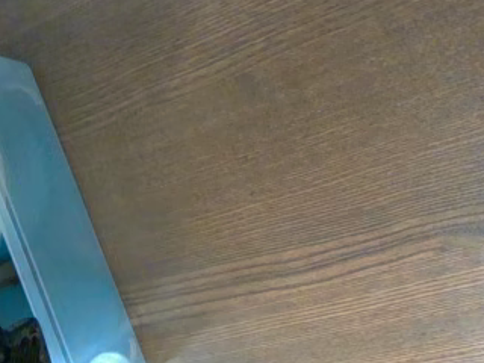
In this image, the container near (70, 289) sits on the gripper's left.
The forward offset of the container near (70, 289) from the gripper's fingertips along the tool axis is twenty-one centimetres.
